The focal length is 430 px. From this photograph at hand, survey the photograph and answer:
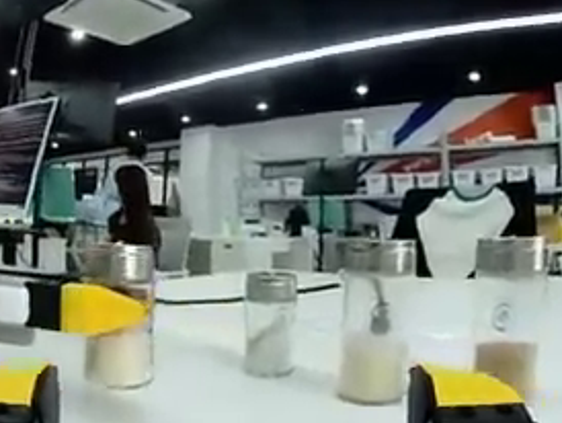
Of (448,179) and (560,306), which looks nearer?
(560,306)

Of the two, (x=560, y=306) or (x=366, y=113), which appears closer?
(x=560, y=306)

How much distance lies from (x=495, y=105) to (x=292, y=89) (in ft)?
8.742

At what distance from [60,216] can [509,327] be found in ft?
6.346

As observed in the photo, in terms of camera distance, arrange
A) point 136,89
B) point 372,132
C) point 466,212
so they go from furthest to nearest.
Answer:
point 372,132 → point 136,89 → point 466,212

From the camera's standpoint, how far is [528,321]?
24.2 cm

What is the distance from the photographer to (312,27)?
4064mm

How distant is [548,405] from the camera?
0.244 metres

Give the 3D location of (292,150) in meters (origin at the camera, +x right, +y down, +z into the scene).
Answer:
(0.157, -0.820, 5.859)

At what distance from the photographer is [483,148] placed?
15.256 feet

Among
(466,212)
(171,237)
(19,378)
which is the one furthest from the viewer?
(171,237)

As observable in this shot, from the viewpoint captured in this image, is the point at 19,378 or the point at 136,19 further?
the point at 136,19

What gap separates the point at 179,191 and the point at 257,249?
8.339 ft

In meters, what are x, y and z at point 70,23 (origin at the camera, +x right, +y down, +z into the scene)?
(-1.701, -1.527, 2.999)

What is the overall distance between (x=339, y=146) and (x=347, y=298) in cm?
548.9

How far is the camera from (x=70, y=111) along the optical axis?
1.928m

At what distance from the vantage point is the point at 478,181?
4586mm

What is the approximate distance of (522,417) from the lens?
0.078 m

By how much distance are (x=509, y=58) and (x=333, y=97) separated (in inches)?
95.35

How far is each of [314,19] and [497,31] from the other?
202.6 cm

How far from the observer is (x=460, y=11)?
359.8cm

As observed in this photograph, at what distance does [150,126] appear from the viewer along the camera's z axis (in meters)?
5.775

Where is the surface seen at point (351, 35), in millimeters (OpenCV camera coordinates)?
(768, -1803, 4208)
